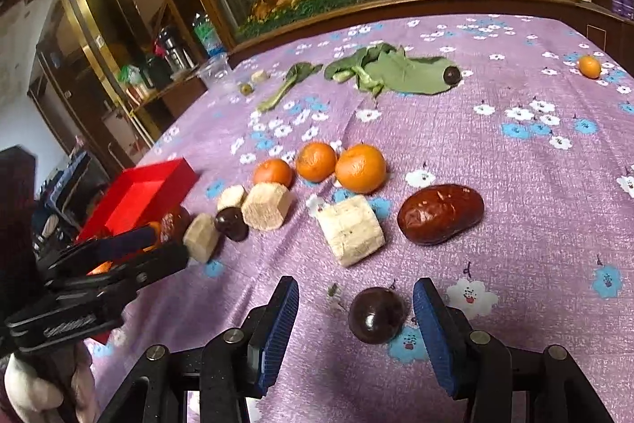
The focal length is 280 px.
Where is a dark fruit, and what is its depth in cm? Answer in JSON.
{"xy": [377, 313], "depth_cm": 12.0}
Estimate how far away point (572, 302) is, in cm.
10.7
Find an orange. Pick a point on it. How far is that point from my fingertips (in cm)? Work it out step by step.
Where the fingertips would meet: at (356, 287), depth ≈ 12.9 cm
Orange: at (362, 163), depth ≈ 18.2 cm
Forward = object depth - fingertip depth = 18.2 - 12.9 = 5.3 cm
Right of the fingertips ≈ 0.4 cm
Down from the fingertips ≈ -6.8 cm
Straight-line distance = √(forward² + right² + down²) = √(5.3² + 0.4² + (-6.8)²) = 8.6 cm
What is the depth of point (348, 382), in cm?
11.9
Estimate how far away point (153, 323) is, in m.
0.174
